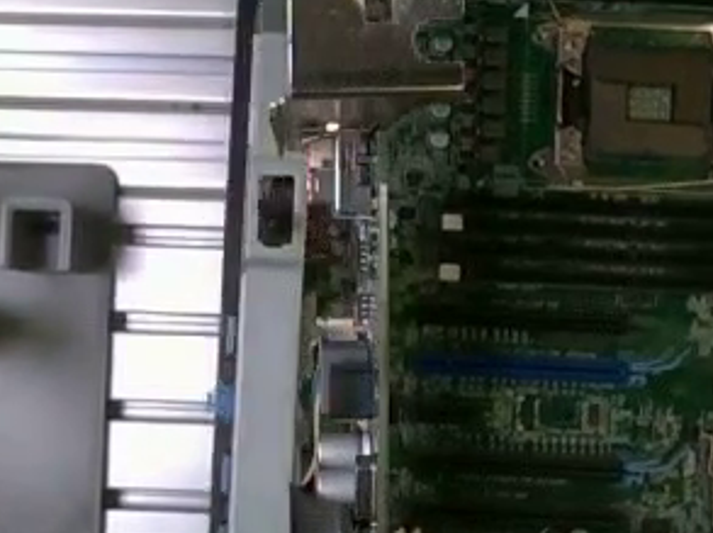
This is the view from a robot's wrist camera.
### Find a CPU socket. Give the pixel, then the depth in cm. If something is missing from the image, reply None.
(x=658, y=101), 42.5 cm

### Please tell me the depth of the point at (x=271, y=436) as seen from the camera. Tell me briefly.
Looks like 25.9 cm.

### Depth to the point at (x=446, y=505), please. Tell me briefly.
41.3 cm, roughly.

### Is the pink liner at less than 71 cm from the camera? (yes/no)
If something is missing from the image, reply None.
None

